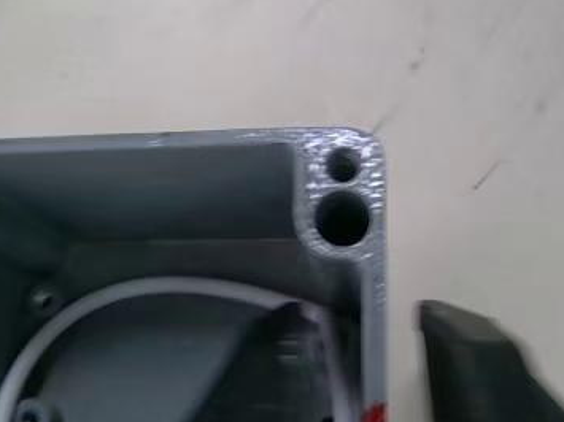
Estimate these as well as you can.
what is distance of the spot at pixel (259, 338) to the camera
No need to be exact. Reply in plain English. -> 3 in, roughly.
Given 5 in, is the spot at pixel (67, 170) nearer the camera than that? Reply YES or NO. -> YES
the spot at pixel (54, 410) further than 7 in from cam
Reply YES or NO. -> NO
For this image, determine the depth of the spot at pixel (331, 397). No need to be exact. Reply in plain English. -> It's about 4 in away.
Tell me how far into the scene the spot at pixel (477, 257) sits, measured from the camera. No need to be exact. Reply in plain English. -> 5 in from the camera.
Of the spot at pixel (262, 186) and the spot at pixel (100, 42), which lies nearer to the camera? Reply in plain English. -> Going with the spot at pixel (262, 186).
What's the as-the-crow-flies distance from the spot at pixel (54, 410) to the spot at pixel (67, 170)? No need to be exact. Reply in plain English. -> They're about 2 in apart.
